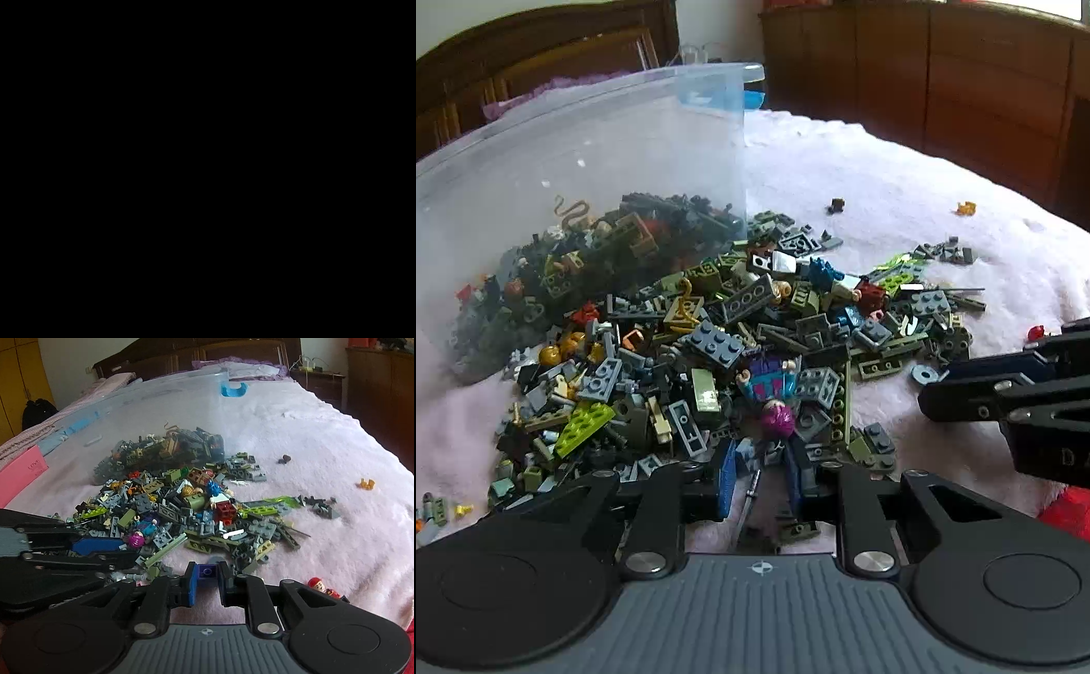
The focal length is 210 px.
Query: Does the square purple brick seen at (x=207, y=572) lie beyond 7 cm of the camera? Answer in JSON.
Result: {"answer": true}
Query: Does the spot at pixel (x=370, y=414) lie beyond 300 cm of the camera? Answer in JSON.
Result: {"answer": false}
Query: Does the spot at pixel (x=288, y=379) lie beyond 60 cm of the camera? Answer in JSON.
Result: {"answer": true}
Query: Does the spot at pixel (x=82, y=425) lie beyond 60 cm of the camera? Answer in JSON.
Result: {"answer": false}
Query: Does the spot at pixel (x=41, y=597) lie beyond 3 cm of the camera? Answer in JSON.
Result: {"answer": true}
Query: Does the spot at pixel (x=335, y=372) lie beyond 300 cm of the camera? Answer in JSON.
Result: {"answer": false}
Query: I'd like the distance from the camera to the spot at pixel (x=296, y=369). (in centimeters) No need to be exact. Answer in JSON.
Result: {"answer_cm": 137}
Query: How far is the spot at pixel (x=334, y=371) from where the picture was taken? (in centimeters) No need to be exact. Answer in JSON.
Result: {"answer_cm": 128}
